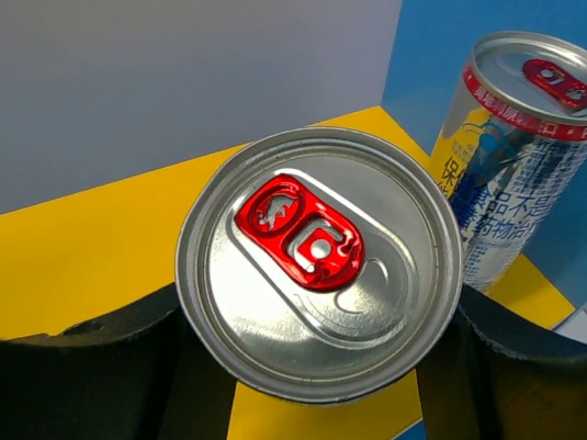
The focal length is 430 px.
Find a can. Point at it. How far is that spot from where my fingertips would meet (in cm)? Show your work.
Where the fingertips would meet: at (332, 253), depth ~ 14.9 cm
Can: at (318, 257), depth ~ 9.1 cm
Ahead = object depth - fingertip depth = 9.1 - 14.9 = -5.8 cm
Right of the fingertips ~ -0.1 cm
Down from the fingertips ~ -0.6 cm
Total distance = sqrt(ahead**2 + right**2 + down**2) = sqrt((-5.8)**2 + (-0.1)**2 + (-0.6)**2) = 5.8 cm
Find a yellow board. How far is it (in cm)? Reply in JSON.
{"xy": [83, 254], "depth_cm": 22.1}
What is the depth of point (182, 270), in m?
0.090
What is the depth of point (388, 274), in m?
0.091
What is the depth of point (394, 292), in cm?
9.0
